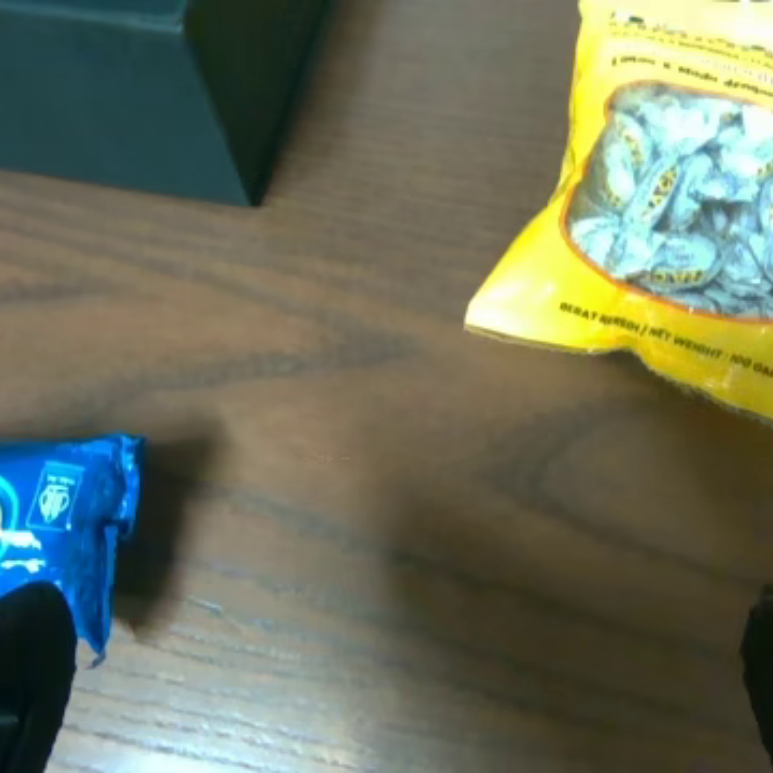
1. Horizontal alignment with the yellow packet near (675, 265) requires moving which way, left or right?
Right
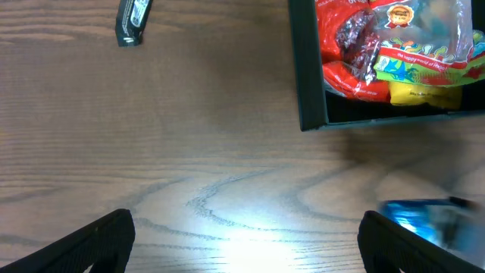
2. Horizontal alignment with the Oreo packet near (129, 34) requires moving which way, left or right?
Left
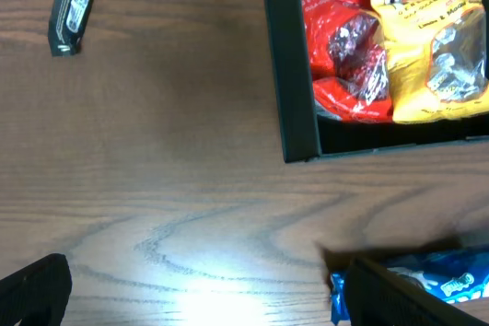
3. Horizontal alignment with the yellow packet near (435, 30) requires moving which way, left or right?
Right
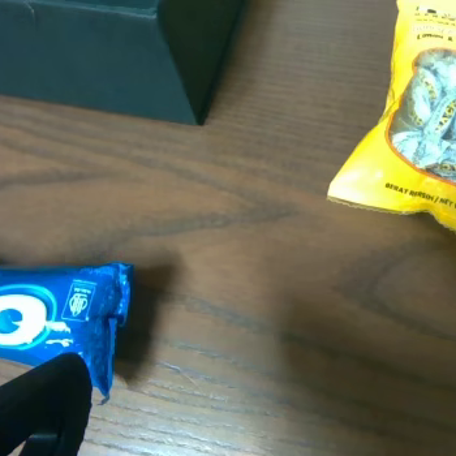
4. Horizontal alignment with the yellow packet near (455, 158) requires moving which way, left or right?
Right
